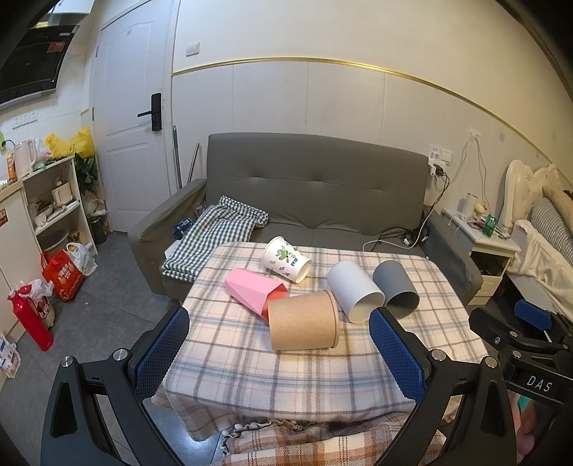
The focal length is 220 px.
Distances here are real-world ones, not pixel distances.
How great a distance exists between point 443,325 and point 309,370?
27.7 cm

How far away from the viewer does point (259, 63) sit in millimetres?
831

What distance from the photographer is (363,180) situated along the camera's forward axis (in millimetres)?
952

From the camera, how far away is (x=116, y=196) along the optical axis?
140.1 cm

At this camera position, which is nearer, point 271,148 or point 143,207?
point 271,148

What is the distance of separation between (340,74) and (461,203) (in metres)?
1.01

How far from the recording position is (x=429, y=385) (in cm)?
4.9

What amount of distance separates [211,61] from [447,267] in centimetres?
151.7

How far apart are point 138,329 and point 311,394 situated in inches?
36.74

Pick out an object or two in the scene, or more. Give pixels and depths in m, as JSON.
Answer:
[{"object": "brown cup", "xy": [303, 324], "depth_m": 0.266}, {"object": "pink cup", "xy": [253, 289], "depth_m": 0.328}, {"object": "printed cup", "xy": [285, 259], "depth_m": 0.405}]

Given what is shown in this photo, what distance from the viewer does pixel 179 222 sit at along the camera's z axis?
0.95m

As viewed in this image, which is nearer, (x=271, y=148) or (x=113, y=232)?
(x=271, y=148)

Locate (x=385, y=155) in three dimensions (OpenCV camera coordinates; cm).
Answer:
(50.5, -42.6, 89.0)

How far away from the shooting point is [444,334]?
294 mm

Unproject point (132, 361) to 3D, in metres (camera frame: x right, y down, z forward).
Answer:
(-0.054, 0.043, 0.060)

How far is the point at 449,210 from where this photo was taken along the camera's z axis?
3.281 feet

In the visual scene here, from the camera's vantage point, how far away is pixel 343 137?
97.0 cm
